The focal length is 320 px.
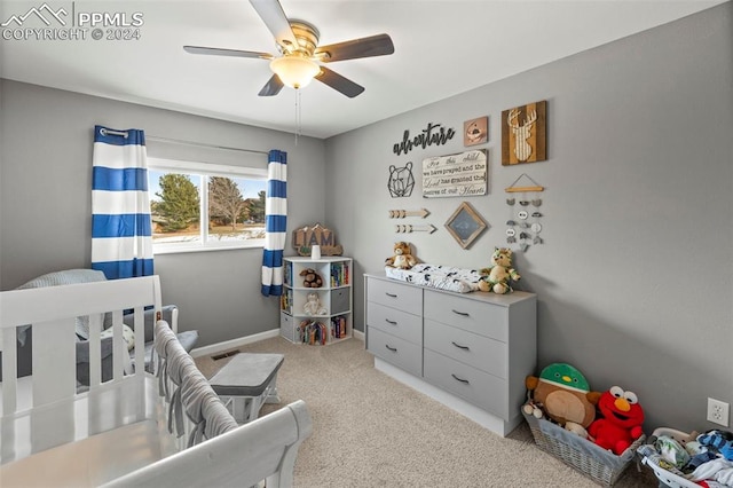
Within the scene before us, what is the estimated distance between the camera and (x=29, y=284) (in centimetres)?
213

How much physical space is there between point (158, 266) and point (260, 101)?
5.94 feet

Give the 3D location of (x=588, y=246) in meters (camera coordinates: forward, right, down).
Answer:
(2.03, 1.40, 0.02)

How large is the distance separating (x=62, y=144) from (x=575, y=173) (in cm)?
381

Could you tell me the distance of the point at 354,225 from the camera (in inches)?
150

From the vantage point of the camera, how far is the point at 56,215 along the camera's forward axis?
8.34ft

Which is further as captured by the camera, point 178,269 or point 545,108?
point 178,269

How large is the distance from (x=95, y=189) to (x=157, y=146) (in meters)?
0.64

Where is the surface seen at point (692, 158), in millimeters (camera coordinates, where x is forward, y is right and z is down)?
(1670, 1699, -445)

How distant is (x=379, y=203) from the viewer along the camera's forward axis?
3.49 meters

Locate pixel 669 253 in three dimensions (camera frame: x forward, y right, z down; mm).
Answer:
(1747, 1652, 53)

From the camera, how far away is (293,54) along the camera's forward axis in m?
1.74

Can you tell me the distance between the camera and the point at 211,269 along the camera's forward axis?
334 centimetres

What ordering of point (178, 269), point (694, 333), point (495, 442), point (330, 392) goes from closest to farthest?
1. point (694, 333)
2. point (495, 442)
3. point (330, 392)
4. point (178, 269)

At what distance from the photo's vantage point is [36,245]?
2465mm

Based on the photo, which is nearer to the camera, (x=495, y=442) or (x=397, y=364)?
(x=495, y=442)

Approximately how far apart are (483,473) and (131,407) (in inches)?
70.7

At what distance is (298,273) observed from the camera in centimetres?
363

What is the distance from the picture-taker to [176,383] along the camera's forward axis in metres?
1.12

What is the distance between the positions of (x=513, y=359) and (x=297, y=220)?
2812 mm

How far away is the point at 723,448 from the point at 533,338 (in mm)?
932

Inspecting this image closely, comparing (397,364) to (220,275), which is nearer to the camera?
(397,364)

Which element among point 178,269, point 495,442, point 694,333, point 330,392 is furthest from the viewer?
point 178,269
